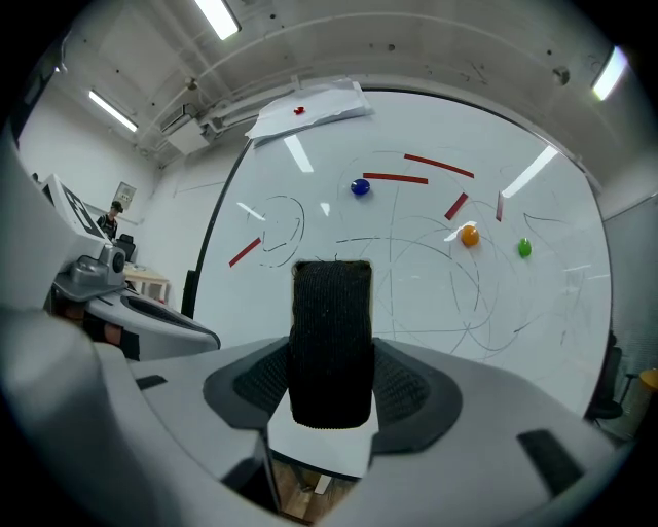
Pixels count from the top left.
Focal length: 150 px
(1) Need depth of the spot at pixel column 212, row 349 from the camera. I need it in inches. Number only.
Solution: 4.0
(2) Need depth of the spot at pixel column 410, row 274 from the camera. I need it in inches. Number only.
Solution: 7.5
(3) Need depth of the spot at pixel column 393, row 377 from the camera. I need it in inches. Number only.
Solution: 2.4
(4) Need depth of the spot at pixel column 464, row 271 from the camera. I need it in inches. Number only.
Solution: 6.9
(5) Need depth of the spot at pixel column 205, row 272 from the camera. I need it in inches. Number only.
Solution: 10.8
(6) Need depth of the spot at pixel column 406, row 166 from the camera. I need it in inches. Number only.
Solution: 8.7
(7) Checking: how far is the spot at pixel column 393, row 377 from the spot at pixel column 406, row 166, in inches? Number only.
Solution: 11.3
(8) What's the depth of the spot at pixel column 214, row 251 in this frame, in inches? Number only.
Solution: 10.9
